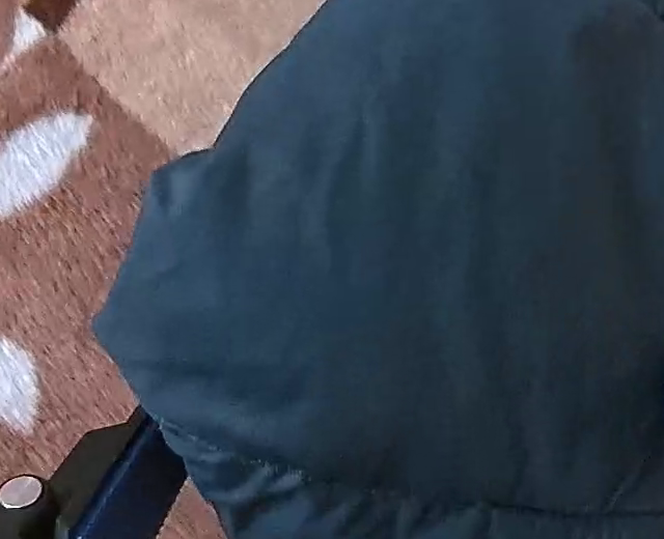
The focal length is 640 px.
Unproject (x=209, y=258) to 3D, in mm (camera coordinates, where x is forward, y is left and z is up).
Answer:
(93, 18, 1)

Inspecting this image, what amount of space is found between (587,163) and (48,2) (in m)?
0.147

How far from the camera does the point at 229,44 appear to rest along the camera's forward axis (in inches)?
6.74

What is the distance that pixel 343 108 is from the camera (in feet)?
0.317

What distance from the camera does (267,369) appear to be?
0.296ft

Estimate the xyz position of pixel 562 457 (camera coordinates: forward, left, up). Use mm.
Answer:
(100, -38, -33)

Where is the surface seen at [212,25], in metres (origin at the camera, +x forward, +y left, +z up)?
(0.171, 0.036, 0.068)

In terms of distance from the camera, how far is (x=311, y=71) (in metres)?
0.100

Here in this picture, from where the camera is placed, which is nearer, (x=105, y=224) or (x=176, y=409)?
(x=176, y=409)

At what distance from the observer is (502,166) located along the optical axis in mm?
97

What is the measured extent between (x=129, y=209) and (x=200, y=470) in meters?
0.081

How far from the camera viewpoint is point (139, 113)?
0.519 feet

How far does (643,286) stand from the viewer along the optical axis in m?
0.105

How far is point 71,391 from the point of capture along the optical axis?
14.2cm

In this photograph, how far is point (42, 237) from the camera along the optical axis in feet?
0.477

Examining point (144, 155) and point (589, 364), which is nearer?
point (589, 364)

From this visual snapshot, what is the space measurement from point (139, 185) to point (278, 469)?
91 mm

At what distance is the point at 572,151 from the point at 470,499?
0.061 meters

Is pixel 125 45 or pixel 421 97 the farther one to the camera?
pixel 125 45

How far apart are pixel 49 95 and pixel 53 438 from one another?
3.37 inches
